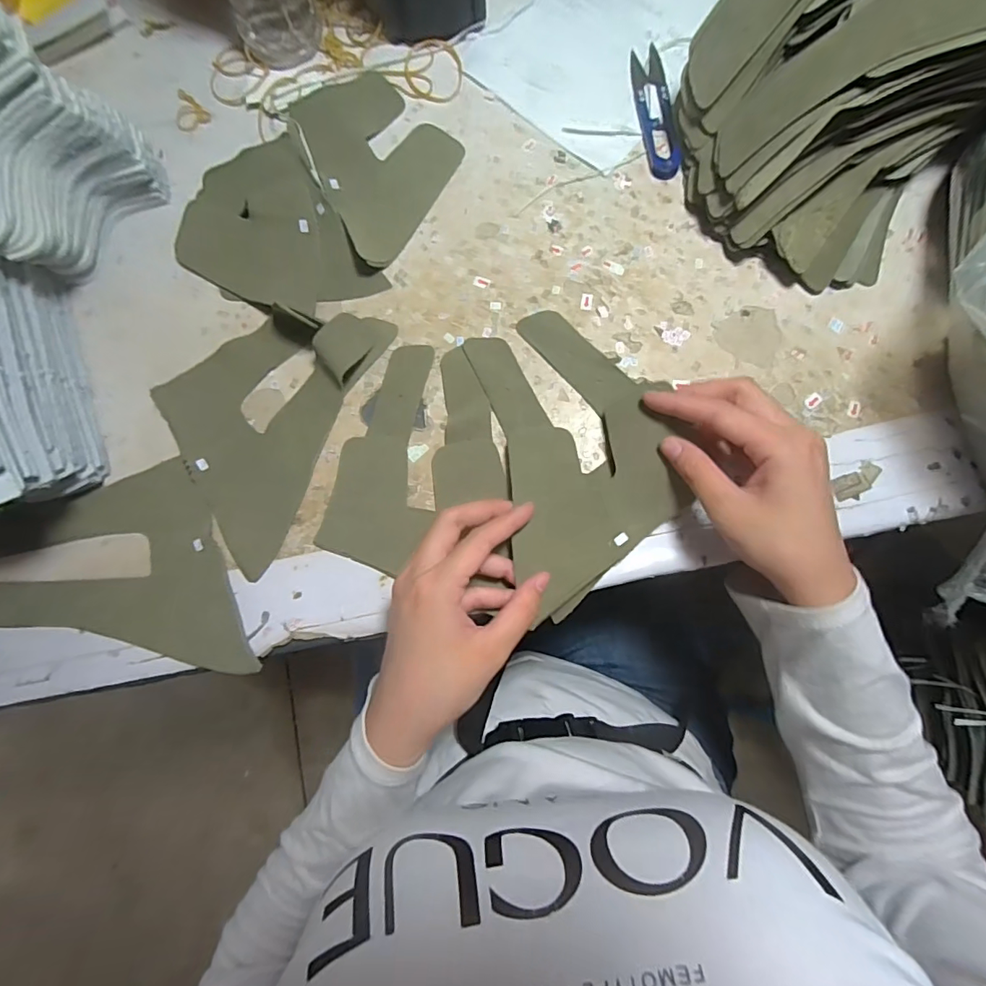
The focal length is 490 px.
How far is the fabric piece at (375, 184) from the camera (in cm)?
35.4
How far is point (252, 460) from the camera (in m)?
0.315
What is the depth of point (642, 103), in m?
0.344
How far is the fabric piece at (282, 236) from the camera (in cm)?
34.6
